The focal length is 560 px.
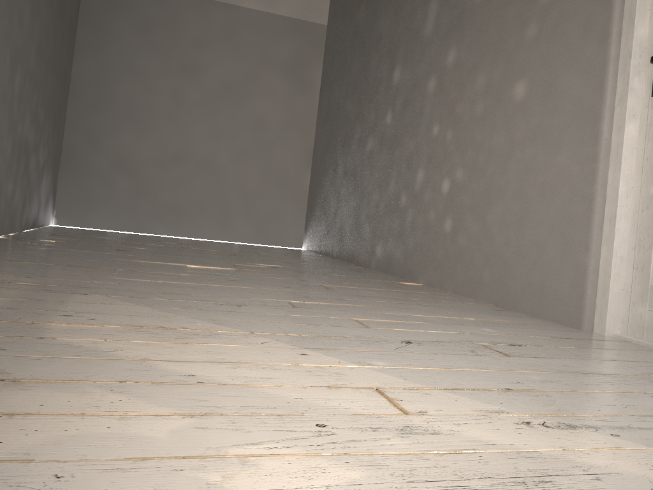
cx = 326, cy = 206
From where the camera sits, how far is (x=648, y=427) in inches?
43.0

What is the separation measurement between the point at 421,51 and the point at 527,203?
175 cm

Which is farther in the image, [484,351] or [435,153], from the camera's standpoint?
[435,153]

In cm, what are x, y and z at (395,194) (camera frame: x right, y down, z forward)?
(51, -9, 420)

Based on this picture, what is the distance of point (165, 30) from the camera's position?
6.05m

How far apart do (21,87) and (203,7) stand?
284cm

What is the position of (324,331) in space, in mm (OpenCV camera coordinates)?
(-7, 374, 1689)

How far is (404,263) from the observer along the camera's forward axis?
3.92 metres

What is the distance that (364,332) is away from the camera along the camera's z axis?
174 cm

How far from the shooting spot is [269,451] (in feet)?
2.56

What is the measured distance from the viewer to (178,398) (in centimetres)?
96

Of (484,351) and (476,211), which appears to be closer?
(484,351)

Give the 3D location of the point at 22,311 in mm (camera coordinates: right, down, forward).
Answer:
(-808, 279, 1497)

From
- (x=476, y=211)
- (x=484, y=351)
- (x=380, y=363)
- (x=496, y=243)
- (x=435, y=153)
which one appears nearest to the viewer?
(x=380, y=363)

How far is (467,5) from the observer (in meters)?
3.51

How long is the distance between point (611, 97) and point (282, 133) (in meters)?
4.46

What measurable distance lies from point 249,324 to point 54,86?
4165 mm

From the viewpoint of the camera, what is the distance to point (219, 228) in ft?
20.4

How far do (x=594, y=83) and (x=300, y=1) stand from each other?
472cm

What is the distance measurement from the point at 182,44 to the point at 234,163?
1381 millimetres

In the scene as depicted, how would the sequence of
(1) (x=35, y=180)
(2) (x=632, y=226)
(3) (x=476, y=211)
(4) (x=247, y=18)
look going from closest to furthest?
(2) (x=632, y=226) < (3) (x=476, y=211) < (1) (x=35, y=180) < (4) (x=247, y=18)

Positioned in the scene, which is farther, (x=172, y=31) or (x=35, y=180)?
(x=172, y=31)

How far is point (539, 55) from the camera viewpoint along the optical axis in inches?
109
